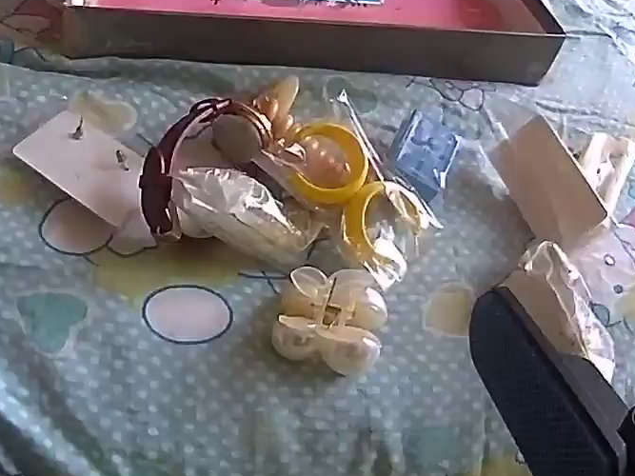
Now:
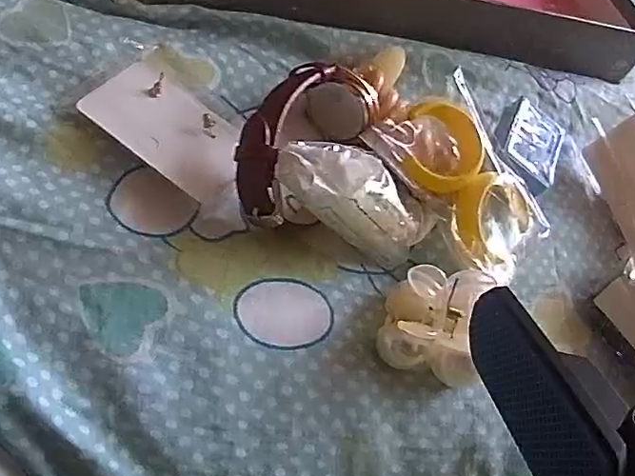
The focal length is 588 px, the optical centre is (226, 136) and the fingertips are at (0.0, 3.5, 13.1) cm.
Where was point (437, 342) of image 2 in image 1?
[319, 333]
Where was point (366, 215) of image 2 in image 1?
[249, 227]
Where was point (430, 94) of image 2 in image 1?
[321, 117]
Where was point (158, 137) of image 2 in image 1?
[79, 173]
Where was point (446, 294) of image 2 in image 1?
[327, 292]
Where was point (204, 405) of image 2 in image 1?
[119, 391]
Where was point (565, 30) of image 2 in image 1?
[473, 42]
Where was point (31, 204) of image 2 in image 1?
out of view
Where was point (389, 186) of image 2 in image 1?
[269, 201]
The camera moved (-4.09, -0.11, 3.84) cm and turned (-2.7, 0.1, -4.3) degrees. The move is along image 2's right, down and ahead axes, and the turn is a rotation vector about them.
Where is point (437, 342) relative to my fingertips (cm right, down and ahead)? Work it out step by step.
Same point in image 1: (319, 333)
Lens distortion: too large to triangulate
Estimated depth ≈ 18.0 cm
Right of the camera ≈ 7.1 cm
Down from the camera ≈ 6.9 cm
From the fingertips = (right, down, depth) - fingertips = (7.1, 6.9, 18.0) - (0.0, 3.5, 13.1) = (7.1, 3.4, 4.9) cm
Between the fingers? no
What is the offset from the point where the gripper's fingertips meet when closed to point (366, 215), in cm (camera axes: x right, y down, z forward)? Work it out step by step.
Same point in image 1: (249, 227)
Lens distortion: small
With the camera's turn undone = (249, 227) rotated by (2.7, -0.1, 4.3) degrees = (242, 200)
Parallax in x = 242 - 366 = -124 px
Pixels from centre = 242 - 226 = 16 px
Depth = (focal length · move right - pixels from centre · move ahead) / parallax = (588 · (-4.09) - 16 · 3.84) / (-124) = (-2404.92 - 61.44) / (-124) = -2466.36 / (-124) = 19.9 cm
Right of the camera = (x - centre x) · depth / focal length = (366 - 226) · 19.9 / 588 = 4.7 cm
Down from the camera = (y - centre y) · depth / focal length = (215 - 136) · 19.9 / 588 = 2.7 cm
From the fingertips = (right, down, depth) - fingertips = (4.7, 2.7, 19.9) - (0.0, 3.5, 13.1) = (4.7, -0.8, 6.8) cm
Between the fingers? no
